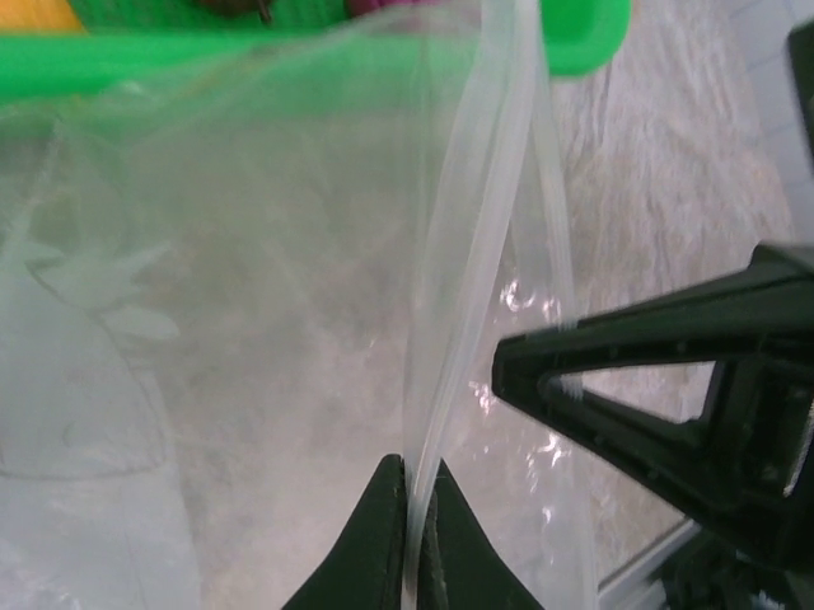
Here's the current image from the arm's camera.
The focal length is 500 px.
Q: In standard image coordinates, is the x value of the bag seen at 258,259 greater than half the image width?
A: no
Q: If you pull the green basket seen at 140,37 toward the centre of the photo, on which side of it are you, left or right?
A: right
